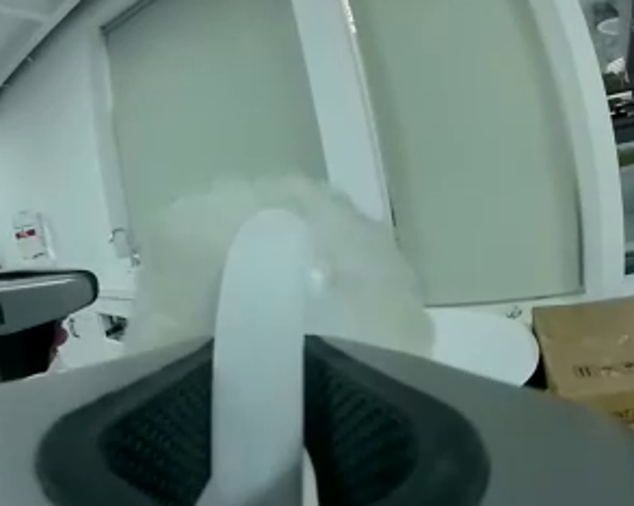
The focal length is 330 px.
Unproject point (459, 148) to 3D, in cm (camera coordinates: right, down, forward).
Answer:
(59.3, -40.3, 125.1)

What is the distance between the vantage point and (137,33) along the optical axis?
1576 mm

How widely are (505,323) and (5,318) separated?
130.2 centimetres

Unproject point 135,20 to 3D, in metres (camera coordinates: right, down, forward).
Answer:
(-1.176, -1.465, 1.556)

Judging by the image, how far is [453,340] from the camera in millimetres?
1163

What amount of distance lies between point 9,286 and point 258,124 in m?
1.481

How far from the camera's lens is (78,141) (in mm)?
1817

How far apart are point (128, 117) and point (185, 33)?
67.3cm

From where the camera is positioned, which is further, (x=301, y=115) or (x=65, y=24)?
(x=65, y=24)

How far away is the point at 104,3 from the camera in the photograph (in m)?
1.441

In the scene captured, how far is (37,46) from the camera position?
5.867 ft

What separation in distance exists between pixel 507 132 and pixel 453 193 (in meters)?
0.328

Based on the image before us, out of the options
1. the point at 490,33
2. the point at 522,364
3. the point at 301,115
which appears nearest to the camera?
the point at 522,364

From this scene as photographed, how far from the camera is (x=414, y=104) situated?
125.3 cm

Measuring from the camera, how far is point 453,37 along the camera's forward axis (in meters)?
1.116

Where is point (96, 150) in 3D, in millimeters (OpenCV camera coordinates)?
(-1443, -614, 1774)

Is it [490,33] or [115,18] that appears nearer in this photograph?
[490,33]

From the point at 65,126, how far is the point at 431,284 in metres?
2.555

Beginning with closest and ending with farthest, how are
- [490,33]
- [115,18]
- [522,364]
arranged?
[522,364]
[490,33]
[115,18]

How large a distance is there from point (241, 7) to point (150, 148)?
0.995 meters

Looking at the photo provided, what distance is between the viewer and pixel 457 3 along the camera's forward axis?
1060 mm

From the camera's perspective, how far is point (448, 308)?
1.444 m

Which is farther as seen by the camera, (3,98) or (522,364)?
(3,98)
